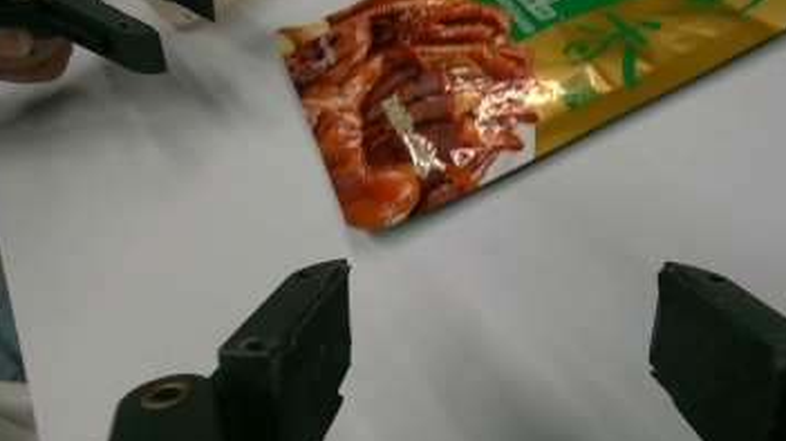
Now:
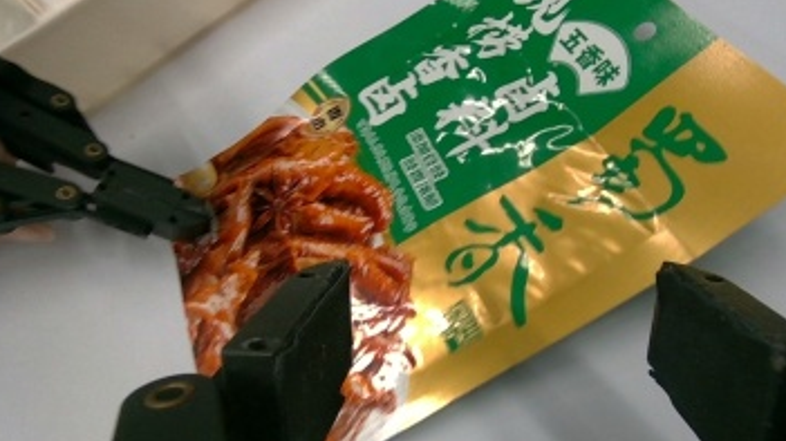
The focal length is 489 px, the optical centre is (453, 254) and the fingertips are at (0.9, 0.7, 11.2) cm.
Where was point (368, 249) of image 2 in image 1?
[491, 45]
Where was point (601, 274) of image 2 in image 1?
[699, 51]
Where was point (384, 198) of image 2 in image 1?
[501, 15]
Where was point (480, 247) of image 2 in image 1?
[592, 41]
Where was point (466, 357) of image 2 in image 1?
[584, 111]
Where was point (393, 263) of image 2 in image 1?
[515, 52]
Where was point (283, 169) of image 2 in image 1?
[402, 5]
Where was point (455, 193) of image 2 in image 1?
[567, 6]
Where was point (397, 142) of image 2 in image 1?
out of view
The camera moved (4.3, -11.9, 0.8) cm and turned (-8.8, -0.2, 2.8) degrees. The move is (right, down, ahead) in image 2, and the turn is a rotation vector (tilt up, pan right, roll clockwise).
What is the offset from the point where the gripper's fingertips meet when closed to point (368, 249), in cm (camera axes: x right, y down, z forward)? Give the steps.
Match in image 1: (491, 45)
Lens distortion: small
Without the rotation = (491, 45) rotated by (8.8, 0.2, -2.8) degrees = (483, -53)
Parallax in y = -53 - 249 = -302 px
Pixels from centre = -53 - 254 = -307 px
Depth = (focal length · move down - pixels from centre · move ahead) / parallax = (489 · (-11.9) - (-307) · 0.8) / (-302) = (-5819.1 - (-245.6)) / (-302) = -5573.5 / (-302) = 18.5 cm
Right of the camera = (x - centre x) · depth / focal length = (368 - 453) · 18.5 / 489 = -3.2 cm
Down from the camera = (y - centre y) · depth / focal length = (249 - 254) · 18.5 / 489 = -0.2 cm
From the fingertips = (right, down, depth) - fingertips = (-3.2, -0.2, 18.5) - (0.9, 0.7, 11.2) = (-4.1, -0.9, 7.3) cm
Is that point where the fingertips would close? no
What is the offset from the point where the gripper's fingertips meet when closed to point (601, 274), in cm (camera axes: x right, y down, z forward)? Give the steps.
Match in image 1: (699, 51)
Lens distortion: small
Without the rotation = (699, 51) rotated by (8.8, 0.2, -2.8) degrees = (709, -58)
Parallax in y = -58 - 274 = -332 px
Pixels from centre = -58 - 254 = -312 px
Depth = (focal length · move down - pixels from centre · move ahead) / parallax = (489 · (-11.9) - (-312) · 0.8) / (-332) = (-5819.1 - (-249.6)) / (-332) = -5569.5 / (-332) = 16.8 cm
Right of the camera = (x - centre x) · depth / focal length = (601 - 453) · 16.8 / 489 = 5.1 cm
Down from the camera = (y - centre y) · depth / focal length = (274 - 254) · 16.8 / 489 = 0.7 cm
From the fingertips = (right, down, depth) - fingertips = (5.1, 0.7, 16.8) - (0.9, 0.7, 11.2) = (4.2, 0.0, 5.6) cm
Is that point where the fingertips would close? no
